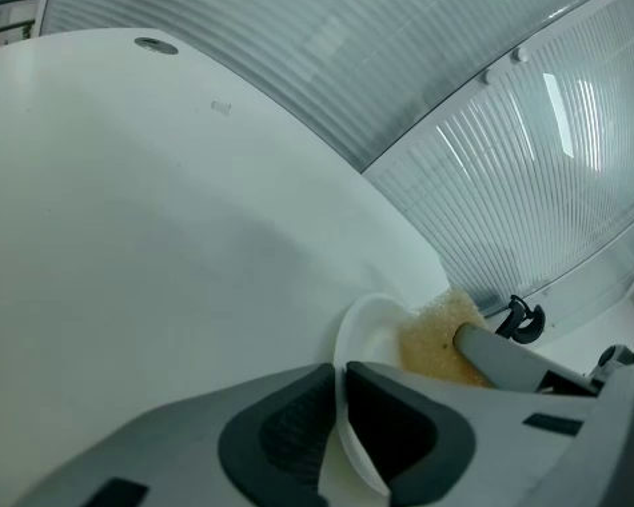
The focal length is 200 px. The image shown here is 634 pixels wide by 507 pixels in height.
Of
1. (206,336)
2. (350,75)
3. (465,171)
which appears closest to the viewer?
(206,336)

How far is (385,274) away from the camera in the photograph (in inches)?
8.67

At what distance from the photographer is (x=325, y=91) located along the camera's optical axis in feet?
1.07

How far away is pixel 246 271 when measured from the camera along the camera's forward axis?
113 millimetres

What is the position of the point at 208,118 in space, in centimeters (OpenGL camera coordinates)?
(-10.4, 12.7, -15.9)

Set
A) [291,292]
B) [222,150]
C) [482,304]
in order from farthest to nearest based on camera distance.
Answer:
[482,304]
[222,150]
[291,292]

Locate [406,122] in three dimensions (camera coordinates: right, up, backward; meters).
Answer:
(0.177, 0.272, -0.344)

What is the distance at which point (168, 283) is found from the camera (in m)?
0.08

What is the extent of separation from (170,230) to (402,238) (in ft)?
1.08

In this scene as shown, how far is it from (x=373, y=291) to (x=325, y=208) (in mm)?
98

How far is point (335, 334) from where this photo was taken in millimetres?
131

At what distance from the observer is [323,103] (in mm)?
342

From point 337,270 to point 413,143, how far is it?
0.34 metres

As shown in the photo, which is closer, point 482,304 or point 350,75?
point 350,75

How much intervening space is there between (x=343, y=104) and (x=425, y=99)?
0.533 ft

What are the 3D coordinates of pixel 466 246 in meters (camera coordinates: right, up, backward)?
(0.490, 0.027, -0.556)

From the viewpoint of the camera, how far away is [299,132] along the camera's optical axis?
279 mm

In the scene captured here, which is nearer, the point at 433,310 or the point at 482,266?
the point at 433,310

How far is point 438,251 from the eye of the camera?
1.939 ft

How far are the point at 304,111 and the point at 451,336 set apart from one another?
441mm

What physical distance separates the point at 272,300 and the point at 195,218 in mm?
66

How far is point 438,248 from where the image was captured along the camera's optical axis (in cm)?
58.1

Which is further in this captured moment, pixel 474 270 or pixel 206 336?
pixel 474 270
